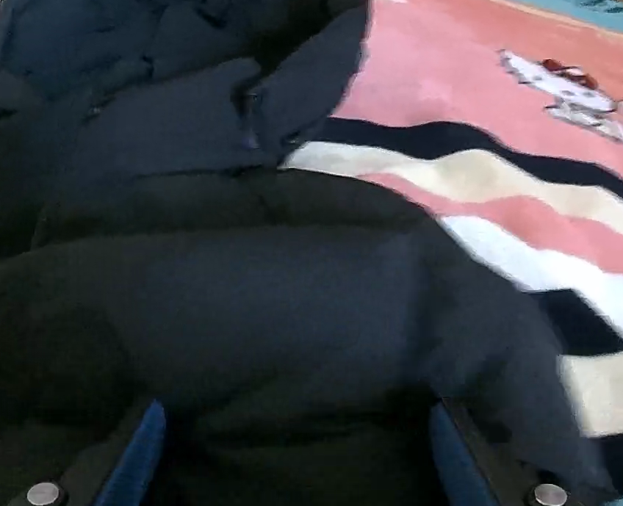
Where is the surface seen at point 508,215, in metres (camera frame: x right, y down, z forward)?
(0.128, -0.026, 0.276)

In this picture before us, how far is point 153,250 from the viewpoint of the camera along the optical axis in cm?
13.7

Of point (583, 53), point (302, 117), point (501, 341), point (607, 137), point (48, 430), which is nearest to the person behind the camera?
point (48, 430)

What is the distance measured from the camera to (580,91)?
1.540 ft

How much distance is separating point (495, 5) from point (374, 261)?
0.762 m

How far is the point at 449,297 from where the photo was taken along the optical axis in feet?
0.438

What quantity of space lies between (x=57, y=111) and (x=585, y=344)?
0.327 meters

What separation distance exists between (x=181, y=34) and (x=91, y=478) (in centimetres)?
36.4

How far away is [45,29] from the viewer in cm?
27.4

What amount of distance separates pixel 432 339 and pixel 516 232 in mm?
176

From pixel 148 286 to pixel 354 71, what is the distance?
208mm

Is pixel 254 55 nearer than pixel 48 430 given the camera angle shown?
No

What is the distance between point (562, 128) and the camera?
39.0cm

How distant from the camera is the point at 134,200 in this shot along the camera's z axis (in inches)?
8.54

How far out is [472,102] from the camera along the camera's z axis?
0.397m

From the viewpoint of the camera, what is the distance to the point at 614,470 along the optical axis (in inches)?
6.42

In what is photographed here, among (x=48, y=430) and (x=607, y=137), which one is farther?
(x=607, y=137)

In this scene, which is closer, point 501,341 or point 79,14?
point 501,341

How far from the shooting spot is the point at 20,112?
22.4cm

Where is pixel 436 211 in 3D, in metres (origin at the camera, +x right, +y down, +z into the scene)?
(0.078, -0.027, 0.279)

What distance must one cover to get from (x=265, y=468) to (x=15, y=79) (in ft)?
0.897

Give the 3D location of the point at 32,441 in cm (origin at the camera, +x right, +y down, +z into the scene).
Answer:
(-7.7, 5.0, 10.0)

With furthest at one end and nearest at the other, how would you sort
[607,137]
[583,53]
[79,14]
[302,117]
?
[583,53], [607,137], [79,14], [302,117]
